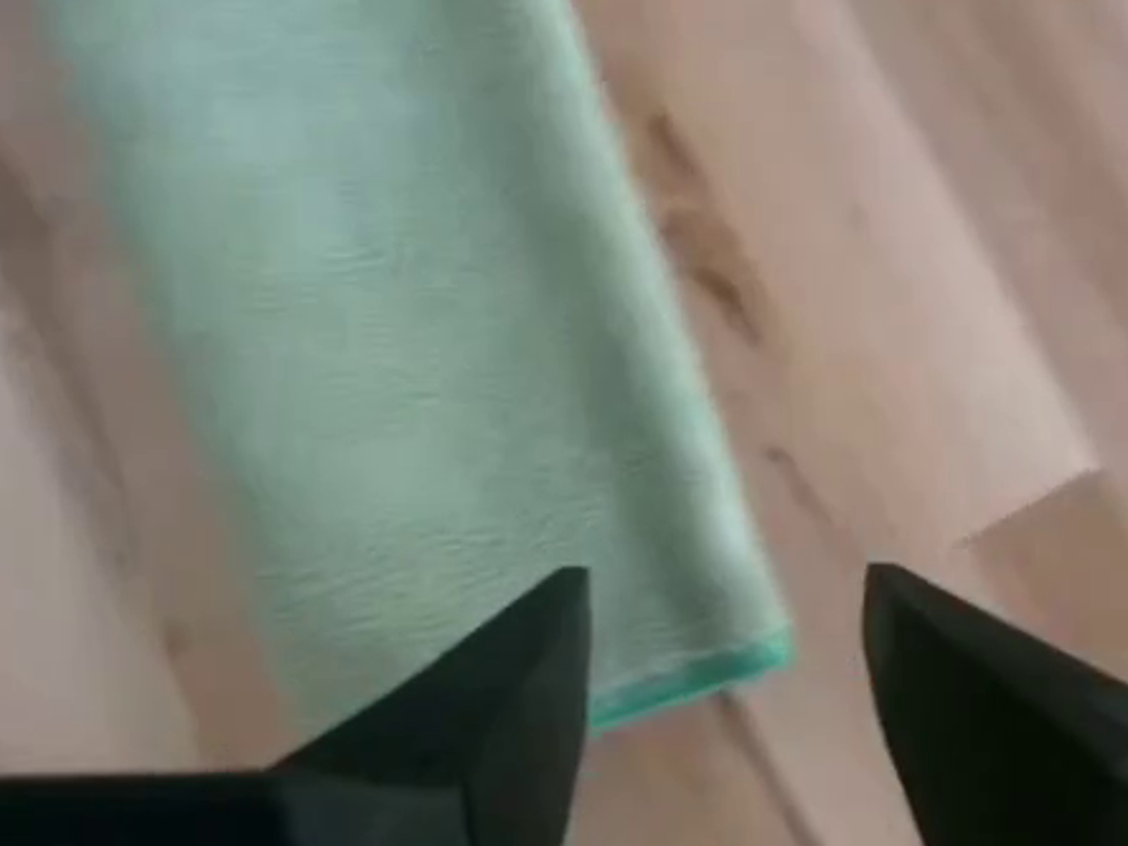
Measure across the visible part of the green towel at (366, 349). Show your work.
Physical size ≈ 9.4 cm
Edges: (191, 411), (657, 249)
Size in the image = sqrt((657 - 191)^2 + (411 - 249)^2) = 493 px
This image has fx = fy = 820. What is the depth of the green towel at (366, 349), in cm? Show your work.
Depth = focal length * physical size / size in the image = 820 * 9.4 / 493 = 15.6 cm
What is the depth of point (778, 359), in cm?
16.2
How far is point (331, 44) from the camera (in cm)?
15.9
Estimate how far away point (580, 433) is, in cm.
15.9
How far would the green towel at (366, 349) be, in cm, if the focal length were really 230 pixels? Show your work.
Depth = focal length * physical size / size in the image = 230 * 9.4 / 493 = 4.4 cm
